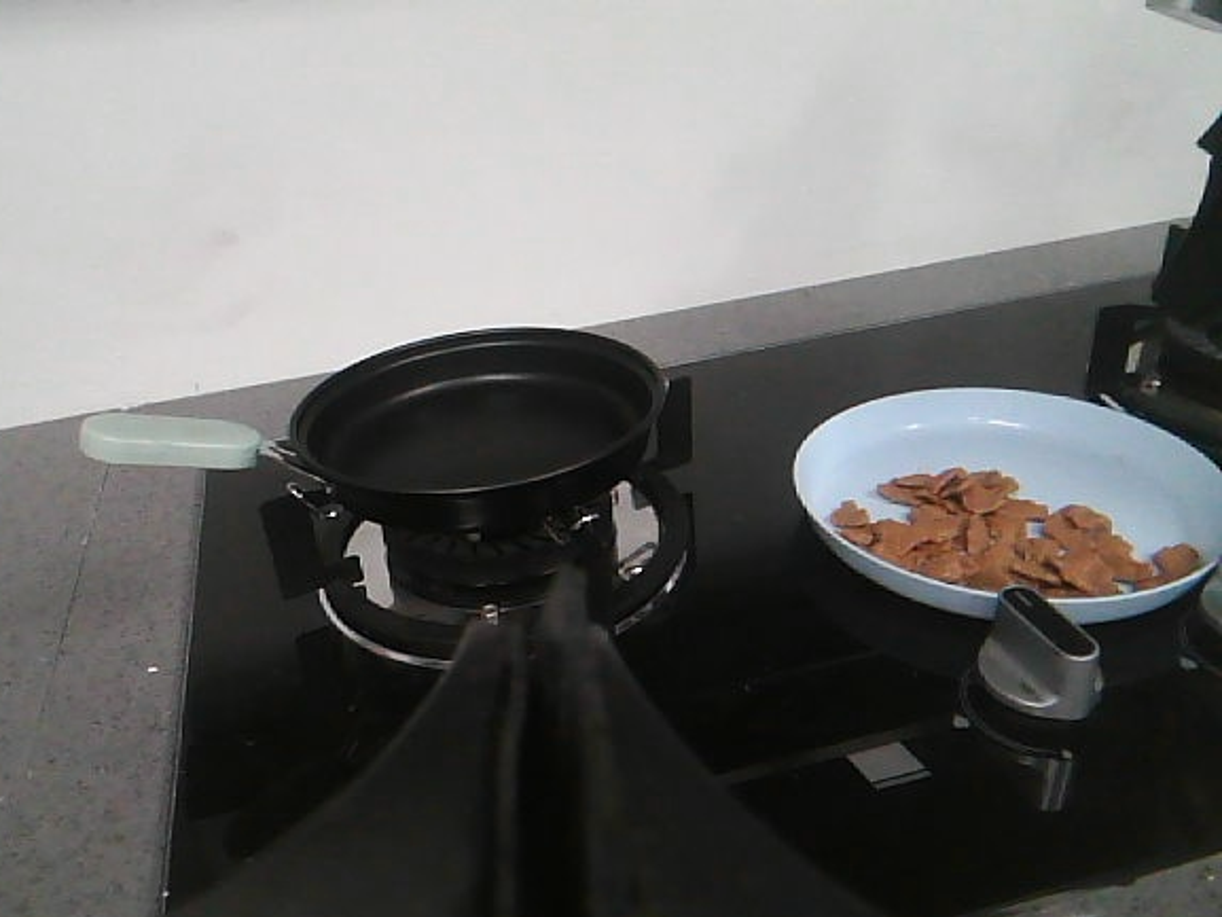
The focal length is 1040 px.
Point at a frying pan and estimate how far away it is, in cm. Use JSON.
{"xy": [494, 428], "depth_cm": 49.8}
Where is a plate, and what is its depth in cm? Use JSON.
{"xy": [1068, 450], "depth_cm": 52.2}
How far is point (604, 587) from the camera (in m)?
0.44
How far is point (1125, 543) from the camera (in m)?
0.45
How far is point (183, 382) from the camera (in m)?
0.71
